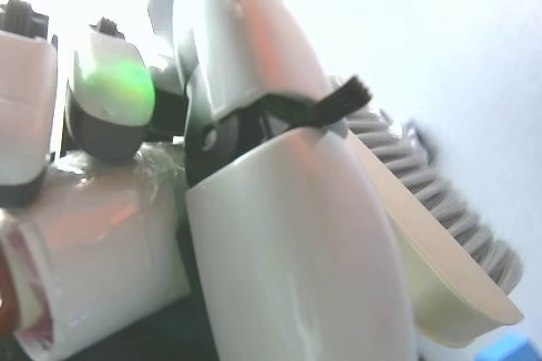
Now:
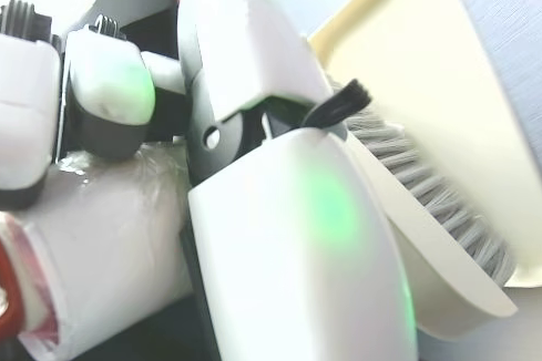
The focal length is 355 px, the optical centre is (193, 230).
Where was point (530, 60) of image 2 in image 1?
[413, 106]
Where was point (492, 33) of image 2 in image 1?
[394, 94]
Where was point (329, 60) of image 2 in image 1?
hidden
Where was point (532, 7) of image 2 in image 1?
[408, 80]
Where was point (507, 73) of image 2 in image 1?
[405, 114]
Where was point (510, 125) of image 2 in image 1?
[412, 143]
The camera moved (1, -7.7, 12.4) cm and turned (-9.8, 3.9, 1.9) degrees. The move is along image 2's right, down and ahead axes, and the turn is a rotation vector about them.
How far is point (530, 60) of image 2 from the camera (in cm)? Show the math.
In image 1: (413, 106)
Lens distortion: too large to triangulate
Estimated depth ≈ 13.8 cm
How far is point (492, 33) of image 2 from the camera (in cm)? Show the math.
In image 1: (394, 94)
Lens distortion: too large to triangulate
Estimated depth ≈ 14.6 cm
